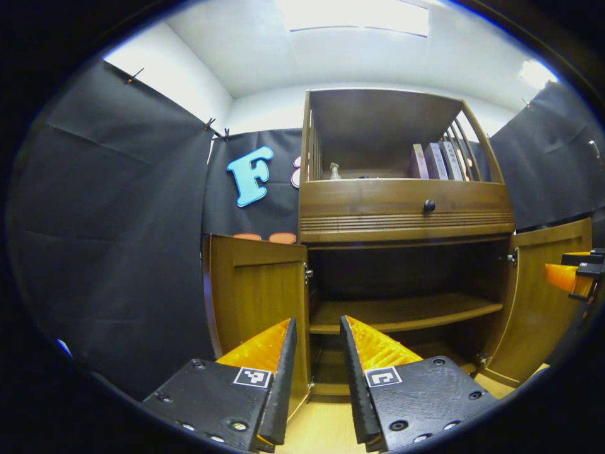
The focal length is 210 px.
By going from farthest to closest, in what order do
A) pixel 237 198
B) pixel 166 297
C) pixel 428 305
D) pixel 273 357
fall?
pixel 237 198, pixel 166 297, pixel 428 305, pixel 273 357

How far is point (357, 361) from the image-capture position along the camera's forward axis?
0.074 meters

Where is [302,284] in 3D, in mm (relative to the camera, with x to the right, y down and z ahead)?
(-2, 126, 378)

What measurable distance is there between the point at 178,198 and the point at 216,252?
696 mm

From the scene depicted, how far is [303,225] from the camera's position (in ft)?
1.309

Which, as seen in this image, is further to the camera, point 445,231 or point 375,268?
point 375,268

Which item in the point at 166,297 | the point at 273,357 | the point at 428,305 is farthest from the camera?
the point at 166,297

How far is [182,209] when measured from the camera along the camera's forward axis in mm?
716

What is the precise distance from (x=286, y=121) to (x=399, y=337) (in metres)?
1.713

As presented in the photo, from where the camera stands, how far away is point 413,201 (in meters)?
0.367

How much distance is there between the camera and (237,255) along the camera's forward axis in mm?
201

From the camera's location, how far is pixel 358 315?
1.517ft

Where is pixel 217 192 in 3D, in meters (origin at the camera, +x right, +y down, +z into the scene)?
(-0.408, -0.185, 0.894)

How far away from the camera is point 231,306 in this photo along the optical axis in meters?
0.182

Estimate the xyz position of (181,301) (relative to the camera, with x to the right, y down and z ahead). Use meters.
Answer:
(-0.487, 0.325, 0.646)

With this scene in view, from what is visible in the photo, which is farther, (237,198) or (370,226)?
(237,198)

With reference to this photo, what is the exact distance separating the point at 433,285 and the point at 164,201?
1.065m

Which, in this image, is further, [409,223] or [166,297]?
[166,297]

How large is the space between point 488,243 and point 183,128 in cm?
124.3

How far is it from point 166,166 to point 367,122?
0.805 m

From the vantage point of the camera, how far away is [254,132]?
1009 mm

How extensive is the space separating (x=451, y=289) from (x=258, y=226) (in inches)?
33.01

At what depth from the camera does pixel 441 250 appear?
0.589 m
